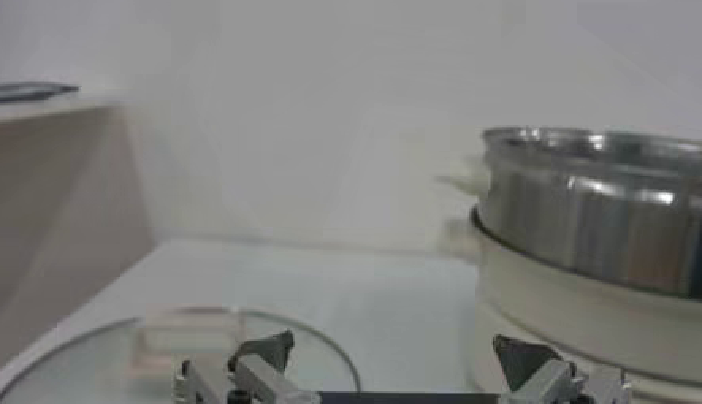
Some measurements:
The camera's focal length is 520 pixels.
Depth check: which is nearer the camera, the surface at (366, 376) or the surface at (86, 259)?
the surface at (366, 376)
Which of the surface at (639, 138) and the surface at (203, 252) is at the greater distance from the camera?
the surface at (203, 252)
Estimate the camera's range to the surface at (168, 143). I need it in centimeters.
75.4cm
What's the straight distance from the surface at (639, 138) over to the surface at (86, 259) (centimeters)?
76.8cm
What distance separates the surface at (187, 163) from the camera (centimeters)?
75.7cm
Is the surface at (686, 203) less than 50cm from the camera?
yes
